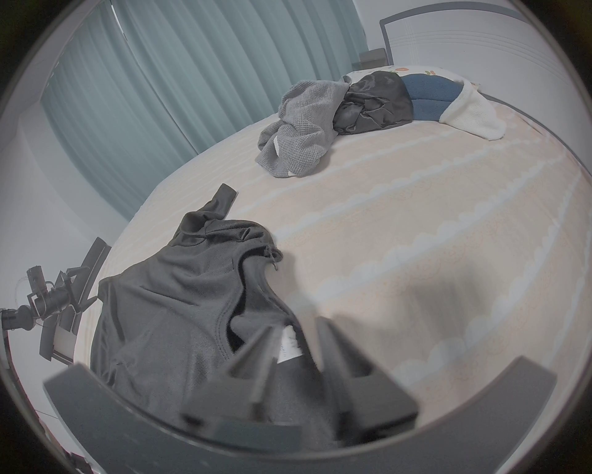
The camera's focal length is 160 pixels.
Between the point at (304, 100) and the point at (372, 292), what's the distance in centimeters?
~27.7 cm
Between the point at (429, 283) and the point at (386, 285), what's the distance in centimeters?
~3.2 cm
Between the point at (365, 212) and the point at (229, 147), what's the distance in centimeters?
~67.6 cm
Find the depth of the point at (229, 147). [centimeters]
~60.0 cm
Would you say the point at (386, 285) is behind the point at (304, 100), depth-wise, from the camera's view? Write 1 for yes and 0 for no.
0
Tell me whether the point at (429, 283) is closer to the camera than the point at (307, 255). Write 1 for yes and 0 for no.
1
